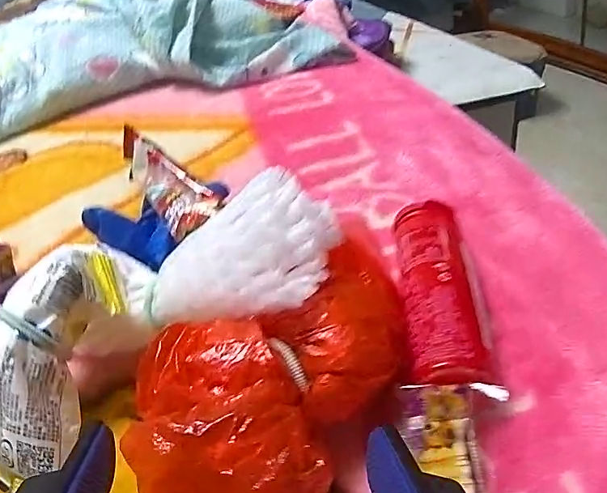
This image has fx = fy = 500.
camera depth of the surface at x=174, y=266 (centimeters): 17
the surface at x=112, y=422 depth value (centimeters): 18
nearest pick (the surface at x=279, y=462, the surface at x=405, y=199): surface at x=279, y=462
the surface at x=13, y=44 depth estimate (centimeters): 48
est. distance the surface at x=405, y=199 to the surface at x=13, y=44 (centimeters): 50
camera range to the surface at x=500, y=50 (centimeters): 138
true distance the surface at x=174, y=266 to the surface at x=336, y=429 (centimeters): 8
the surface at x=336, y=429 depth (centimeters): 17
